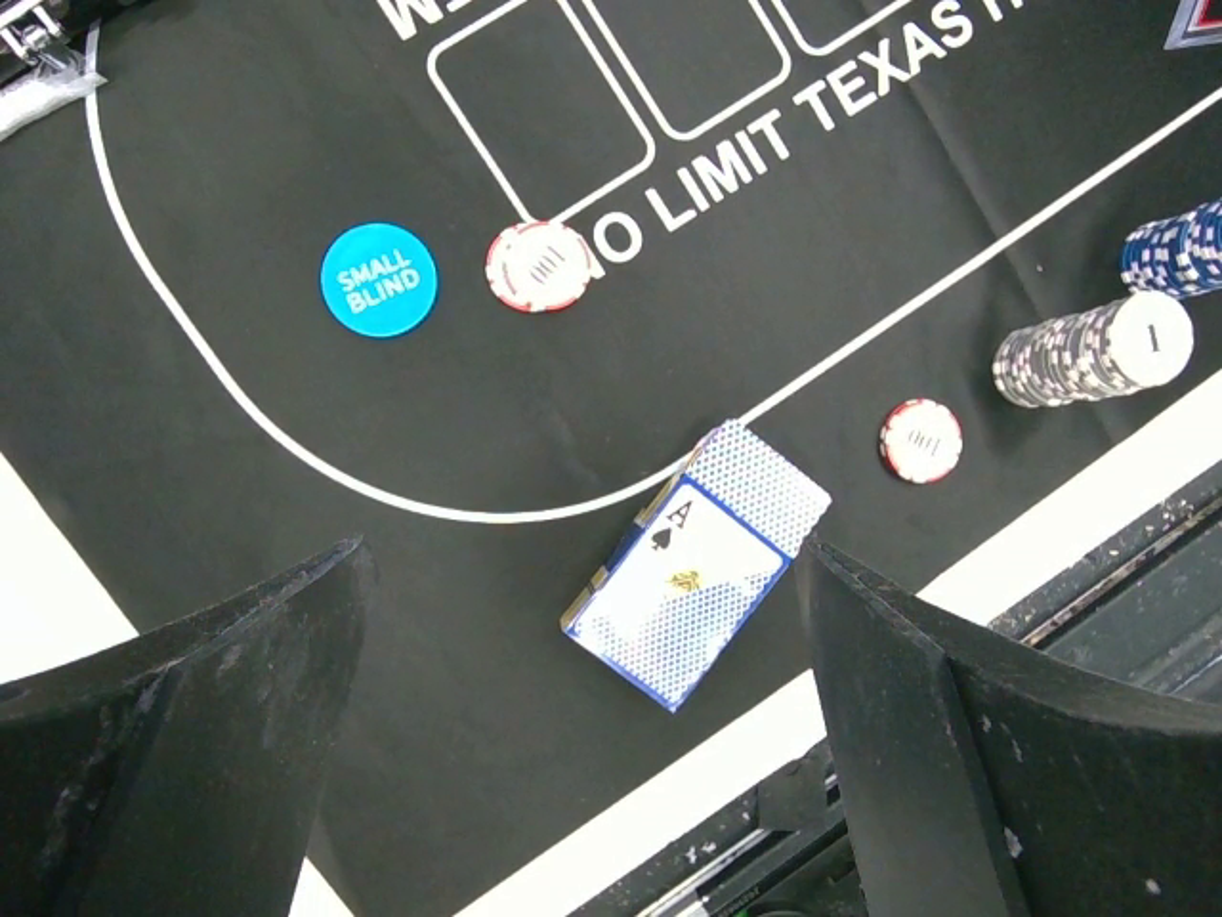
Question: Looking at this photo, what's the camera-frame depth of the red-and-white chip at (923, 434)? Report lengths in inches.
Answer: 14.4 inches from the camera.

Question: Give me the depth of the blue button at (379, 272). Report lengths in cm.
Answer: The depth is 33.3 centimeters.

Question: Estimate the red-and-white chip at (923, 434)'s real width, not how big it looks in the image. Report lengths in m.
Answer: About 0.042 meters across.

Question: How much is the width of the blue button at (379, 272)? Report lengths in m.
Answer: I'd put it at 0.050 meters.

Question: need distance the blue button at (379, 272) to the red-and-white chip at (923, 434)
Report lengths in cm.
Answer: That's roughly 26.8 centimeters.

